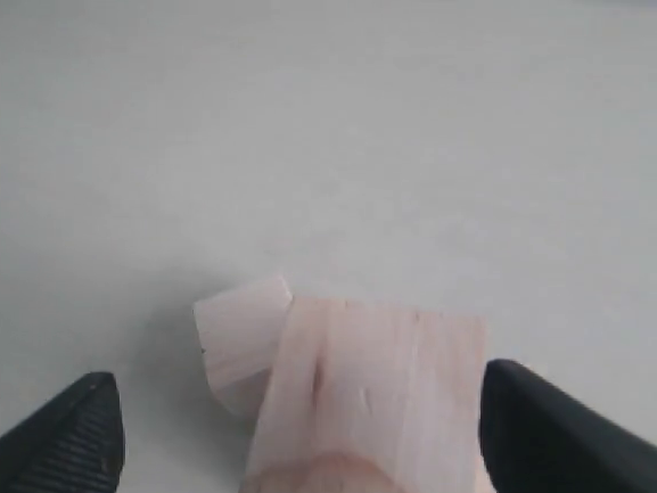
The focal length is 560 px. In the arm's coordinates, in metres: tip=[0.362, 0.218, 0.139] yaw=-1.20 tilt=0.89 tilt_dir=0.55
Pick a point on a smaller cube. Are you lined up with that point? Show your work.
Smaller cube: at (238, 336)
Spot straight below the gripper: (320, 439)
Gap right in the image: about -0.052 m
Gap up in the image: about 0.066 m
Image right, in the arm's axes = (cos(yaw), sin(yaw)) = (cos(-1.20), sin(-1.20)) = (0.362, -0.932)
Image up, in the arm's axes = (-sin(yaw), cos(yaw)) = (0.932, 0.362)
Move = gap right * image right + gap up * image up = -0.052 * (0.362, -0.932) + 0.066 * (0.932, 0.362) = (0.043, 0.072) m
Target = tip + move = (0.362, 0.218) + (0.043, 0.072) = (0.405, 0.290) m
Length of the move = sqrt(0.043^2 + 0.072^2) = 0.084 m
Lined up (within 0.02 m)? 0.084 >= 0.02, so no
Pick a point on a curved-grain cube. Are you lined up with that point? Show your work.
Curved-grain cube: at (368, 411)
Spot straight below the gripper: (320, 439)
Gap right in the image: about 0.013 m
Gap up in the image: about 0.007 m
Image right, in the arm's axes = (cos(yaw), sin(yaw)) = (cos(-1.20), sin(-1.20)) = (0.362, -0.932)
Image up, in the arm's axes = (-sin(yaw), cos(yaw)) = (0.932, 0.362)
Move = gap right * image right + gap up * image up = 0.013 * (0.362, -0.932) + 0.007 * (0.932, 0.362) = (0.011, -0.010) m
Target = tip + move = (0.362, 0.218) + (0.011, -0.010) = (0.373, 0.208) m
Length of the move = sqrt(0.011^2 + (-0.010)^2) = 0.015 m
Lined up (within 0.02 m)? 0.015 < 0.02, so yes
